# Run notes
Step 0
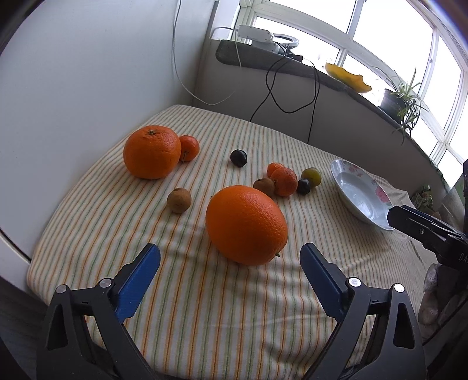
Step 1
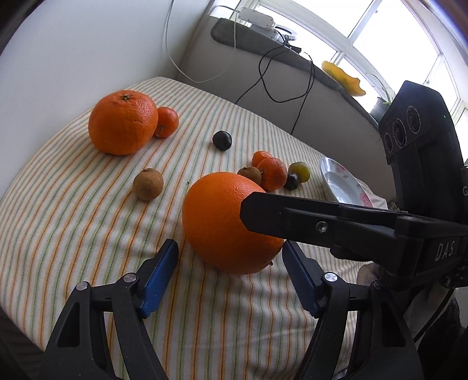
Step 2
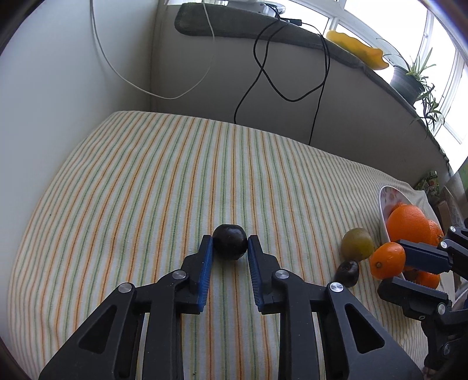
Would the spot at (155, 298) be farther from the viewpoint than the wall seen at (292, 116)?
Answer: no
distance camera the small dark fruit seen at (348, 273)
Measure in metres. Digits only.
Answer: 0.112
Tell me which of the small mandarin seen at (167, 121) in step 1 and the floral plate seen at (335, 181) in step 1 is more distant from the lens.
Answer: floral plate
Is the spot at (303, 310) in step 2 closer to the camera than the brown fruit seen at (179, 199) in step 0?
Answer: yes
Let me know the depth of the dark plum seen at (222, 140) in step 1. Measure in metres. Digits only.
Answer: 0.217
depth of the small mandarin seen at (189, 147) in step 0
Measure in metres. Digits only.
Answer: 0.233
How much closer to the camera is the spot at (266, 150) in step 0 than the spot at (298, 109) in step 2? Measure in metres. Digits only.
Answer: 0.058
